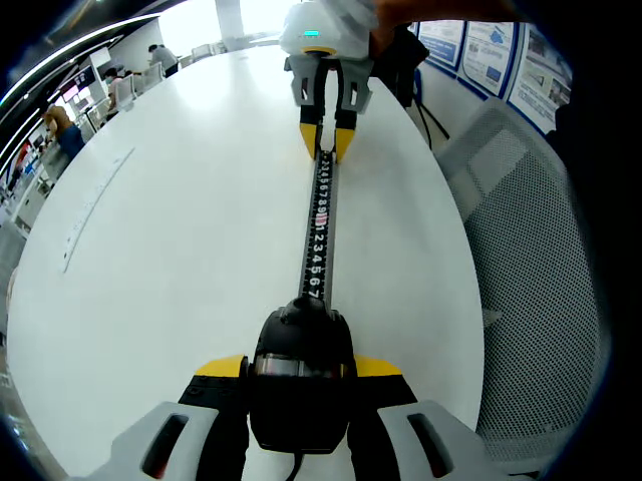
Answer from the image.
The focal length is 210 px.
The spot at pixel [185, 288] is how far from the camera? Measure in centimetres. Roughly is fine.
17 centimetres
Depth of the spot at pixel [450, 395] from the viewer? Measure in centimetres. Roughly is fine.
12 centimetres
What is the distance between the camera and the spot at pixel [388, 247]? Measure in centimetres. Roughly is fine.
19 centimetres
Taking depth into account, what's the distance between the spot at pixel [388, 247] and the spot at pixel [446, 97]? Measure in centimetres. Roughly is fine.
235 centimetres
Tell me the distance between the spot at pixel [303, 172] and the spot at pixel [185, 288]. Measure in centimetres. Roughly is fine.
18 centimetres
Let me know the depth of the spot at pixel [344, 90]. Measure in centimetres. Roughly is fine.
17 centimetres
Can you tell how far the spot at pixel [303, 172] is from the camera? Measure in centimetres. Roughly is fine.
23 centimetres
